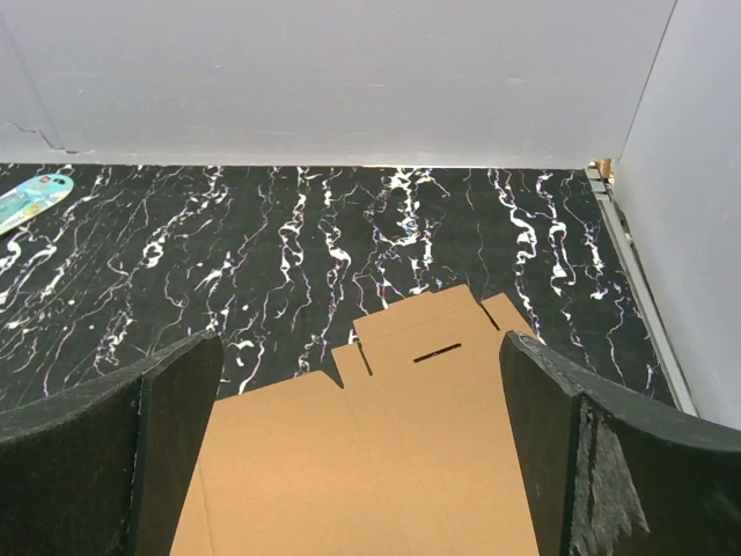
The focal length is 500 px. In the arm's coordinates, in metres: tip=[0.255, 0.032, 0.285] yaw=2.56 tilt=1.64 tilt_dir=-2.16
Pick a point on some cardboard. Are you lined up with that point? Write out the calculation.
Cardboard: at (367, 468)
Spot straight below the gripper: below the picture
Offset right in the picture ≈ -0.012 m
Offset up in the picture ≈ 0.082 m
Picture right, in the arm's axes = (cos(yaw), sin(yaw)) = (cos(2.56), sin(2.56)) = (-0.836, 0.549)
Picture up, in the arm's axes = (-sin(yaw), cos(yaw)) = (-0.549, -0.836)
Move = offset right × picture right + offset up × picture up = -0.012 × (-0.836, 0.549) + 0.082 × (-0.549, -0.836) = (-0.035, -0.075) m
New position = tip + move = (0.255, 0.032) + (-0.035, -0.075) = (0.220, -0.043) m
Distance to move = √((-0.035)² + (-0.075)²) = 0.083 m
Lined up (within 0.02 m)? 0.083 ≥ 0.02, so no
